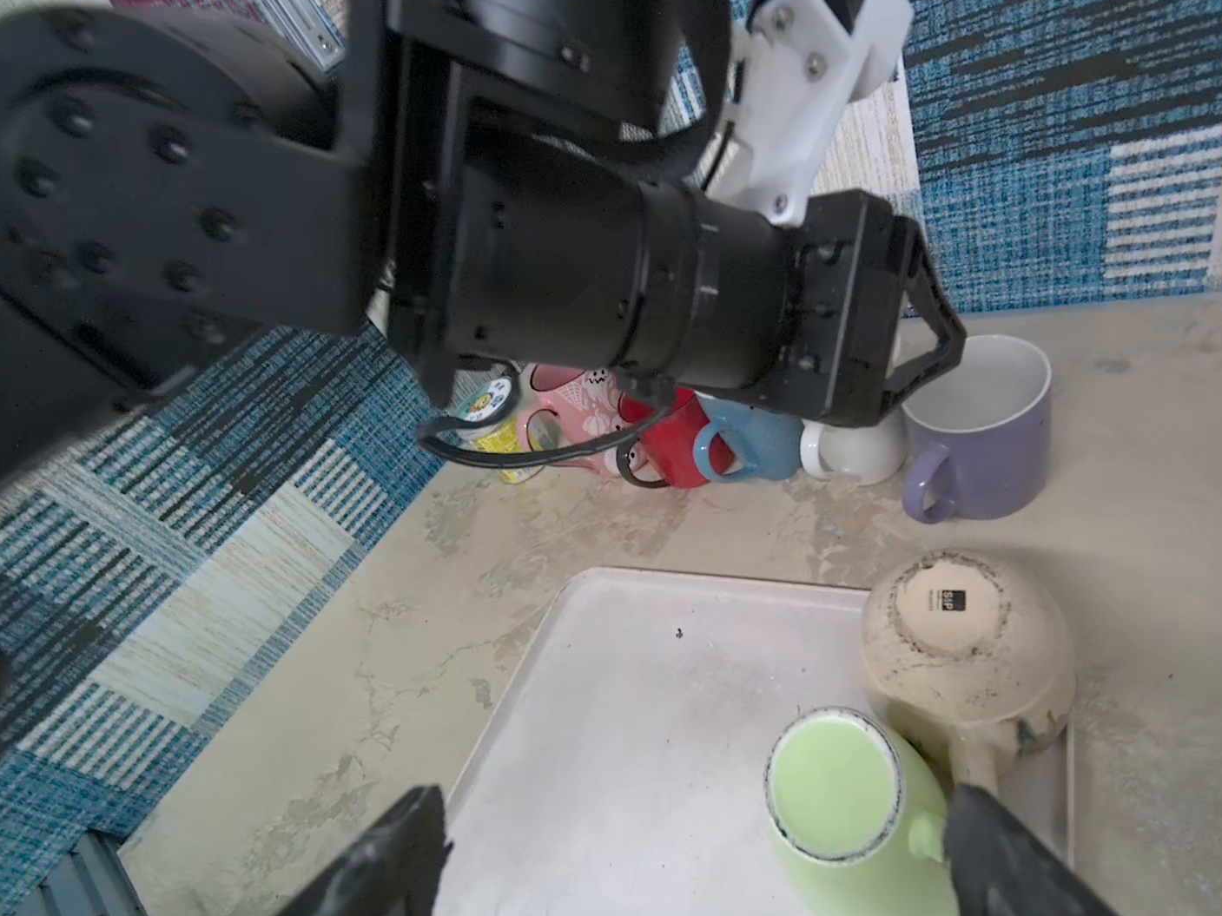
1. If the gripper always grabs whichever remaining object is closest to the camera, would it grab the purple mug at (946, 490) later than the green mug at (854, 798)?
yes
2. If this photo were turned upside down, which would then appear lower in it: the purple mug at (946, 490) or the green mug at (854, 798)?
the purple mug
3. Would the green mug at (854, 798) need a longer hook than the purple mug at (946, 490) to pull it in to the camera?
no
